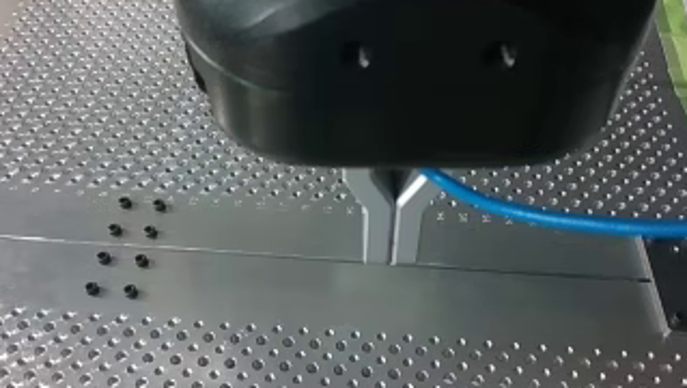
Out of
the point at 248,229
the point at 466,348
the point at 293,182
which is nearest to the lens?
the point at 466,348

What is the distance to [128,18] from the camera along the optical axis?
76.4 centimetres

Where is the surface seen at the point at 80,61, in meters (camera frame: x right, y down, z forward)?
(-0.281, -0.142, 0.708)

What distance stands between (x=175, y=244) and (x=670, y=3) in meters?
0.66

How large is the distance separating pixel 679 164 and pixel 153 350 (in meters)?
0.50

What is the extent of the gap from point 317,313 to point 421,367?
89 mm

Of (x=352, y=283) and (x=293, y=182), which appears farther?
(x=293, y=182)

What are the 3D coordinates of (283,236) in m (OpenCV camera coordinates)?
(-0.051, 0.036, 0.556)

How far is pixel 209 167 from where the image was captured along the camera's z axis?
0.61 metres

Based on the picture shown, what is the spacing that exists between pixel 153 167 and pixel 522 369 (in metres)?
0.37

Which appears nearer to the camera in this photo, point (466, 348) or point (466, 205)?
point (466, 348)

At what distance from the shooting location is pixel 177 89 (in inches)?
26.81

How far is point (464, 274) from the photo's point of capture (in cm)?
53.2

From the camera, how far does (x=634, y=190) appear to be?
60.0 centimetres

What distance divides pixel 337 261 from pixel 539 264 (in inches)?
6.62

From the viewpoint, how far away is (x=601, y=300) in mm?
519

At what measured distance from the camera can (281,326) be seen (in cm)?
49.6

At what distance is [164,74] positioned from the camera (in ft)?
2.29

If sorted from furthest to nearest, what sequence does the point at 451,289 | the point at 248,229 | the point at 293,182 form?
the point at 293,182 > the point at 248,229 > the point at 451,289

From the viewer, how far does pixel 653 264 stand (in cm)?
54.0

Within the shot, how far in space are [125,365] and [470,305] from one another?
0.865 ft

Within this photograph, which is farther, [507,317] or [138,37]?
[138,37]

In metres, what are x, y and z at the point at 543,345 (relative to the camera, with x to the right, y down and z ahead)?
(0.151, 0.115, 0.491)
